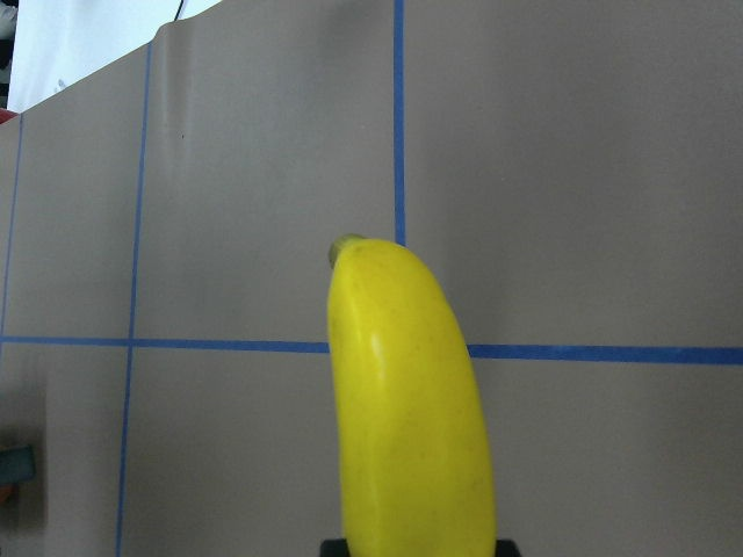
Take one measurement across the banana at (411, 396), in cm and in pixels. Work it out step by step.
Real size ≈ 3.7 cm
Opposite edges: (336, 402), (477, 391)
Size in pixels = √((477 - 336)² + (402 - 391)²) = 141 px
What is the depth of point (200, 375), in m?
0.575
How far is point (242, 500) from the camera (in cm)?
51.8
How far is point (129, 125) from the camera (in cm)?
71.7
